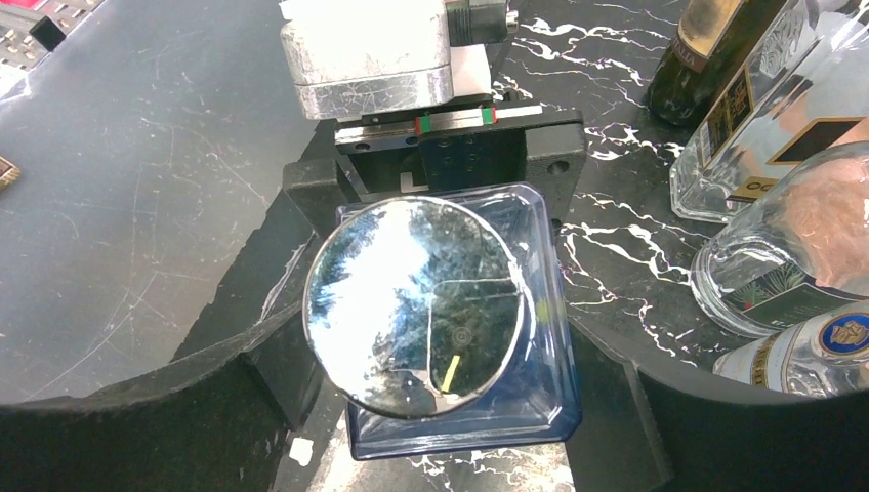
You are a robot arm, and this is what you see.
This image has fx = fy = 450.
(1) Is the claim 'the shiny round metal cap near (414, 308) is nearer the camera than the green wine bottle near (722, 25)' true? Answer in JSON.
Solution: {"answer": "yes"}
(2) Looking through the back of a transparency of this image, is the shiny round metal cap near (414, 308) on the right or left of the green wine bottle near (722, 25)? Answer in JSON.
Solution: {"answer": "right"}
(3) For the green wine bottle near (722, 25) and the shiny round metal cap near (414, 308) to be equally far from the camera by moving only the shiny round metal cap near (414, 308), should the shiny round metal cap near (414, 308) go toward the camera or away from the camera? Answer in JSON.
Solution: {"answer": "away from the camera"}
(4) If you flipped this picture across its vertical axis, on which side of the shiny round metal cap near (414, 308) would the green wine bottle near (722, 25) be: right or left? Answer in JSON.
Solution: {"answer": "left"}
